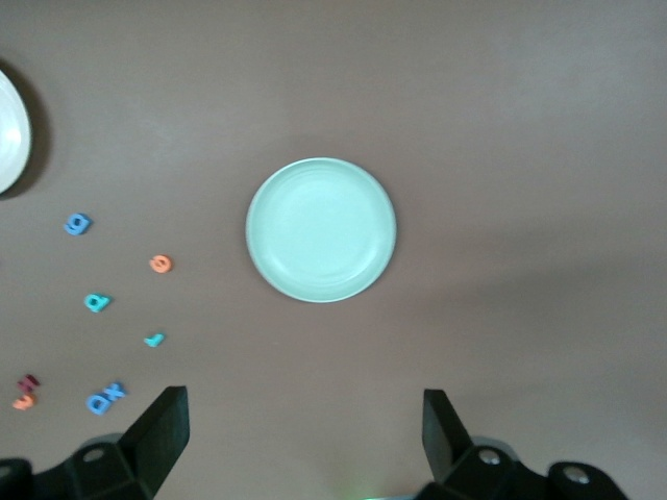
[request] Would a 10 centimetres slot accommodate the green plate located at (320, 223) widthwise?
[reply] No
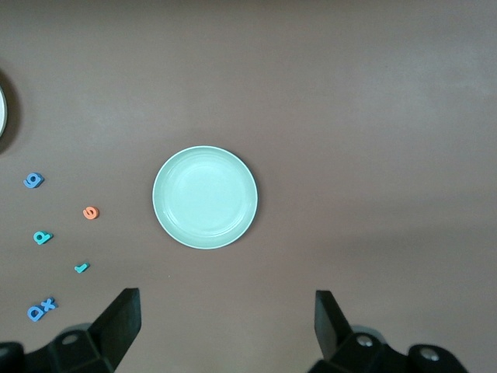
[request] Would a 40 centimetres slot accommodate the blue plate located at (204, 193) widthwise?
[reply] Yes
